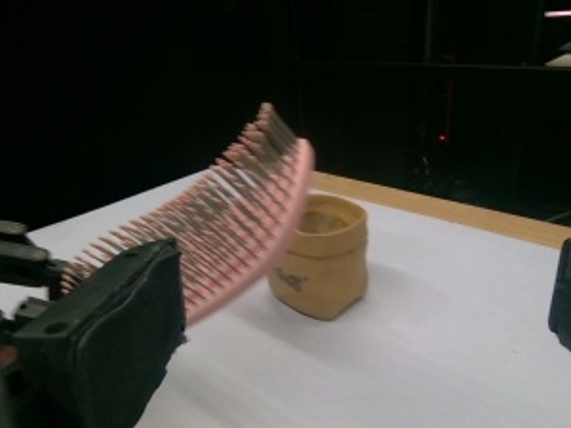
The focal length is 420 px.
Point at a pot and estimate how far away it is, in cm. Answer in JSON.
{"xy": [326, 257], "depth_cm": 29.6}
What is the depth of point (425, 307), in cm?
33.3
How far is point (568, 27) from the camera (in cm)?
140.0
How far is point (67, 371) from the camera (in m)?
0.06
